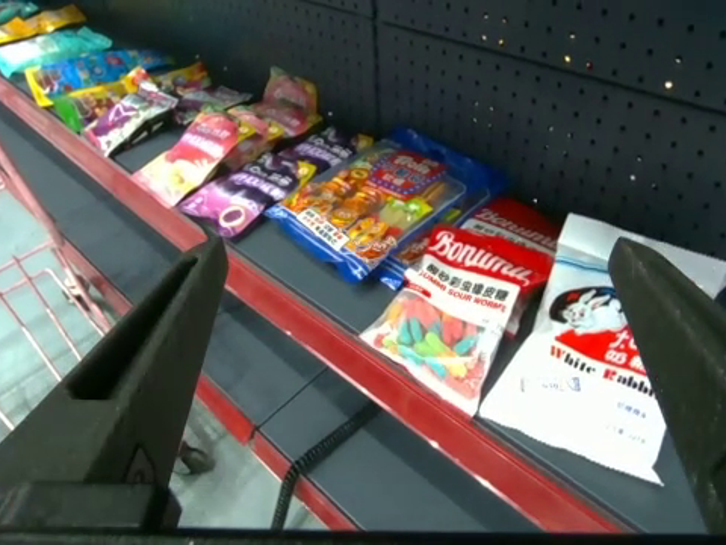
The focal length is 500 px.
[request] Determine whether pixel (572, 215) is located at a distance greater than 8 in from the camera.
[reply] yes
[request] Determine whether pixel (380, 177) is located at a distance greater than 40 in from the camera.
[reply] no
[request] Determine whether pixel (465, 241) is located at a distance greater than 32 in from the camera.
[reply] no
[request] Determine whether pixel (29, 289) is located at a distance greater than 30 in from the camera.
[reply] yes
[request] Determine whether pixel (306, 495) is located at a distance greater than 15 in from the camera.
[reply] yes
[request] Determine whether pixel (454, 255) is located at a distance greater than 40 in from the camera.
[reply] no
